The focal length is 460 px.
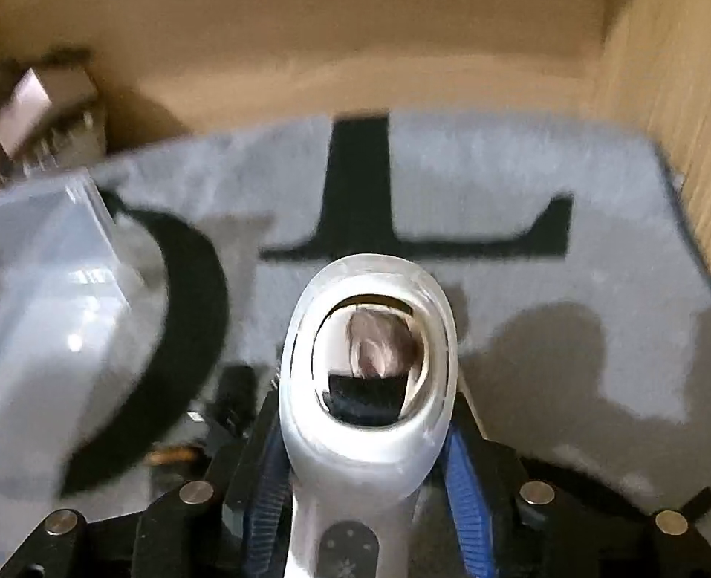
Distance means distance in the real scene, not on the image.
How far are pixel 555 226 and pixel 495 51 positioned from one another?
0.570 ft

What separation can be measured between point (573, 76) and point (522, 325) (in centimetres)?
25.2

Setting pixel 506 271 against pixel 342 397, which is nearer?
pixel 342 397

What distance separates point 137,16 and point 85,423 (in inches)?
12.40

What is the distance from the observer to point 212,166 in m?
0.309

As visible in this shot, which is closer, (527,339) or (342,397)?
(342,397)

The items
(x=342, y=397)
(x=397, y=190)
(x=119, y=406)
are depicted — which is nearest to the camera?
(x=342, y=397)

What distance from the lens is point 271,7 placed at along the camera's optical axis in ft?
0.991

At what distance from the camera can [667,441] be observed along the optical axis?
0.477ft

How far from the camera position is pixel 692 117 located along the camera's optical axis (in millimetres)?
197

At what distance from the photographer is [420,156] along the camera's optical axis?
28.5cm

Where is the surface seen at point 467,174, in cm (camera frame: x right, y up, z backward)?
(6.9, 7.0, -27.0)

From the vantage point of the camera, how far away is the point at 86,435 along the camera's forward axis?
0.589 feet

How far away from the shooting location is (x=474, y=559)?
7.4 cm

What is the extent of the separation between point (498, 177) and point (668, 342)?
14.0 centimetres

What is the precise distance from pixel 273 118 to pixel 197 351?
24.1 cm

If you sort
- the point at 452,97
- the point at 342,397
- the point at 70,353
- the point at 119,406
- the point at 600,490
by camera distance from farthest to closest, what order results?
the point at 452,97
the point at 70,353
the point at 119,406
the point at 600,490
the point at 342,397

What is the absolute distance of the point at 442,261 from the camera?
0.228 metres

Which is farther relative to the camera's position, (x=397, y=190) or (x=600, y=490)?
(x=397, y=190)

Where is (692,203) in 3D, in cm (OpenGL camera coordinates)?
(19.5, 5.0, -21.0)

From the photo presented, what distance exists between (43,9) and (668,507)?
53.7cm

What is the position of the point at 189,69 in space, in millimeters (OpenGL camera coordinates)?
(-141, 185, -338)

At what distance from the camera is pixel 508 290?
211mm
